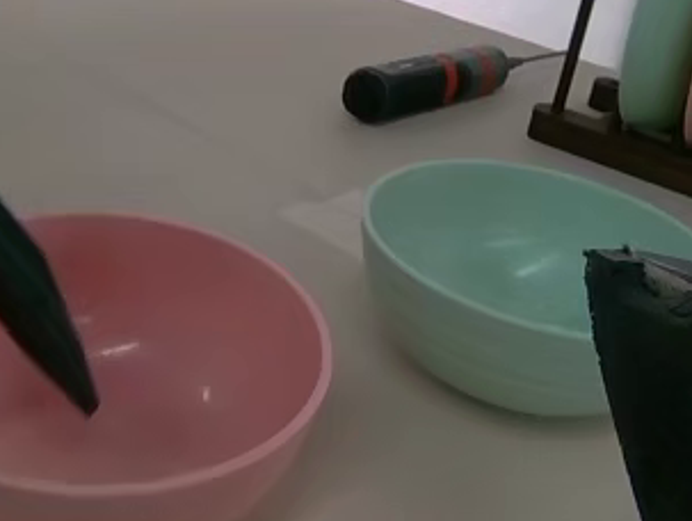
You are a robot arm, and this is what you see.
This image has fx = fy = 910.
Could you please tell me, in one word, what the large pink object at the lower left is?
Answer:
Bowl
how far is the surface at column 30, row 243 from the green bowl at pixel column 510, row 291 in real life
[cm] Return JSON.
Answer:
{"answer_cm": 21.8}
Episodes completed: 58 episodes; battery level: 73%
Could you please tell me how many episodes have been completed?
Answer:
58 episodes
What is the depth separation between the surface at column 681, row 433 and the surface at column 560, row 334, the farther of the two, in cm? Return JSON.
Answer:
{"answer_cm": 19.7}
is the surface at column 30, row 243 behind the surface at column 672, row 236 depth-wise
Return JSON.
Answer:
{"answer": false}
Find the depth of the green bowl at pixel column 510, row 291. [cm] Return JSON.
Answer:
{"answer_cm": 38.4}
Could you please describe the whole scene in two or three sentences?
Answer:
A pink bowl and a mint green bowl sit side by side on a pale surface, with dark gripper fingers at the left and right edges. Behind them lies a dark cylindrical object with red bands and a thin cord or rod at one end. At the upper right, a dark stand holds a pale green object, partly cut off by the edge of the photo.
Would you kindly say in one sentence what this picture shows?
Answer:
The picture shows a pink bowl and a pale green bowl on a light surface, with dark gripper fingers reaching in from both sides.
